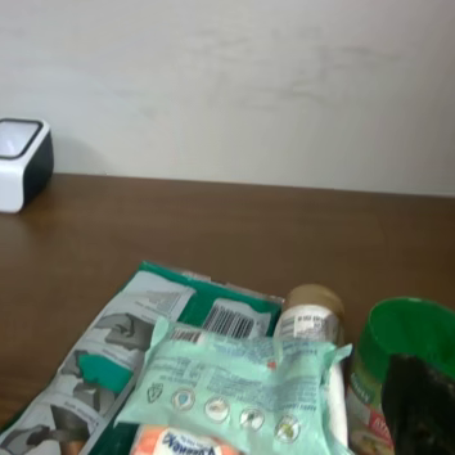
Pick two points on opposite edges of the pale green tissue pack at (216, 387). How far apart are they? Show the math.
Actual size ≈ 10.2 cm
Edges: (140, 376), (326, 403)
Size in the image = √((326 - 140)² + (403 - 376)²) = 188 px
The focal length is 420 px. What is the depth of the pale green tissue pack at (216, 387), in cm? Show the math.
Depth = focal length × actual size / size in the image = 420 × 10.2 / 188 = 22.8 cm
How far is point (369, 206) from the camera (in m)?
0.563
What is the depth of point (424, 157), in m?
0.570
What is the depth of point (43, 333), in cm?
34.5
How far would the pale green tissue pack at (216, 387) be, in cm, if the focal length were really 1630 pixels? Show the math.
Depth = focal length × actual size / size in the image = 1630 × 10.2 / 188 = 88.4 cm
